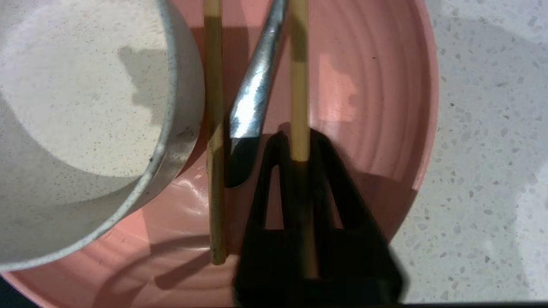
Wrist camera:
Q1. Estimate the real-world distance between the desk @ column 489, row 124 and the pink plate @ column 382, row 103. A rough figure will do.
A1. about 0.07 m

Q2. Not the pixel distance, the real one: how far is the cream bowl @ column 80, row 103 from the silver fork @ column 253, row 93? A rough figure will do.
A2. about 0.08 m

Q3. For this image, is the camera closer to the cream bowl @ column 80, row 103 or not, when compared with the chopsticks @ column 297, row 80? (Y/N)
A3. N

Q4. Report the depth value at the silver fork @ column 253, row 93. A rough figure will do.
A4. about 0.13 m

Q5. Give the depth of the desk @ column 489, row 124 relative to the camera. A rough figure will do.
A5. about 0.15 m

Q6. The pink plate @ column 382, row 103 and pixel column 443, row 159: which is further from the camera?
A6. pixel column 443, row 159

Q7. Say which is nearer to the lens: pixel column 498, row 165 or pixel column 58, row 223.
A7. pixel column 58, row 223

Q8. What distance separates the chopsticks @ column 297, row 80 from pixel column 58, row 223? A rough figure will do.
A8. about 0.11 m

